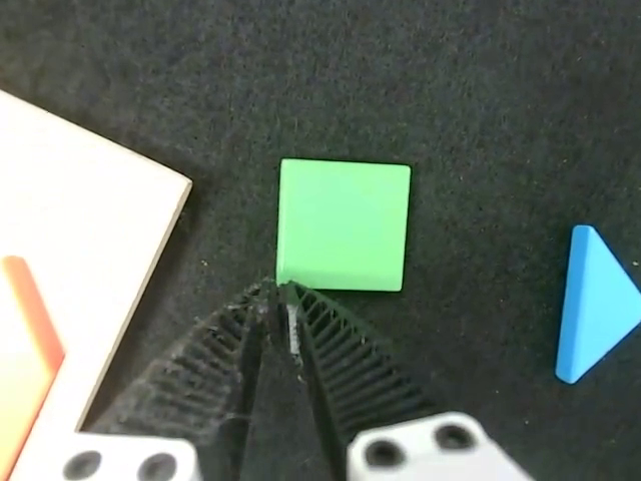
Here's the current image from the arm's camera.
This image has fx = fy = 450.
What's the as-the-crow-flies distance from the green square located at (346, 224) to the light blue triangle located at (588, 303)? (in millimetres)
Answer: approx. 77 mm
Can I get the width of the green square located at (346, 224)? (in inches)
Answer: approx. 1.4 in
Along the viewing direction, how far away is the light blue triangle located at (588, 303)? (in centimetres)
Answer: approx. 13.6 cm
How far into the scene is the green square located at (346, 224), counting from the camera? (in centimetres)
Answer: approx. 12.8 cm
